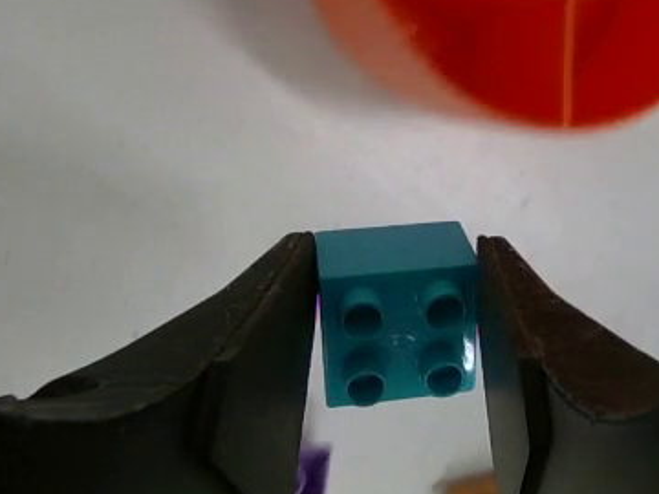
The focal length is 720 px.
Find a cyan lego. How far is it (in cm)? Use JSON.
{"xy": [399, 286], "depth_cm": 13.6}
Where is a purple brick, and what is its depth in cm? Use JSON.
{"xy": [310, 487], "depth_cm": 29.0}
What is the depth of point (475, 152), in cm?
31.9
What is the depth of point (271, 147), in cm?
28.6
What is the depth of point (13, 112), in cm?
25.2
